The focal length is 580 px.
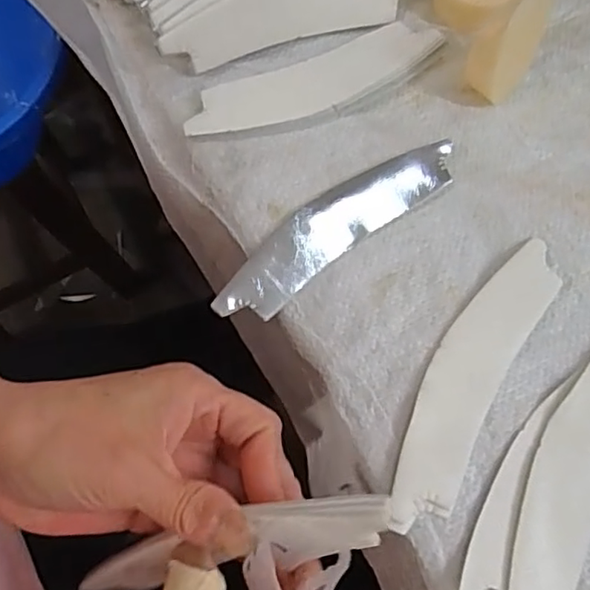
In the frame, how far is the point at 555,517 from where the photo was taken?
0.27 m

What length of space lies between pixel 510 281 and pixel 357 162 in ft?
0.35

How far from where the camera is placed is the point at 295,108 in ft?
1.09

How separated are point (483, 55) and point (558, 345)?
0.16 m

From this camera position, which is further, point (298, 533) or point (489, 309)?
point (489, 309)

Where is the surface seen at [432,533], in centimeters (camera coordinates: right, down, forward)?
(6.3, 10.9, 26.8)

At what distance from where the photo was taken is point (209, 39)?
1.106 ft

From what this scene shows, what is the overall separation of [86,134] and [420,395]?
1.05 metres

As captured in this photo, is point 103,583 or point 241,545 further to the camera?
point 103,583

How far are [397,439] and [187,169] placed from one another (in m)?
0.19

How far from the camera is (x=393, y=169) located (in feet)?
1.11

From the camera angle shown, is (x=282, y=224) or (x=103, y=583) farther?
(x=282, y=224)

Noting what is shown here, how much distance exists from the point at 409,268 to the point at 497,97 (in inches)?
4.71

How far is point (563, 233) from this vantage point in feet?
1.03

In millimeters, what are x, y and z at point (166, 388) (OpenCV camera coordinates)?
(-50, 36, 225)

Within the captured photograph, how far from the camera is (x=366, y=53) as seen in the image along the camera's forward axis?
345mm

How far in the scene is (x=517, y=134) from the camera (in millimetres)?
346

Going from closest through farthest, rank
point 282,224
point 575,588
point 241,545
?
point 241,545
point 575,588
point 282,224

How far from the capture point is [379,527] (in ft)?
0.64

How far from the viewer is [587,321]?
0.31 metres

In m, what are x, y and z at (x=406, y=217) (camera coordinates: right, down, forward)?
(0.062, -0.043, 0.323)

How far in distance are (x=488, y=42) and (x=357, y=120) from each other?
81 mm

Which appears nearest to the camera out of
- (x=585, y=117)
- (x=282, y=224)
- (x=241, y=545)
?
(x=241, y=545)
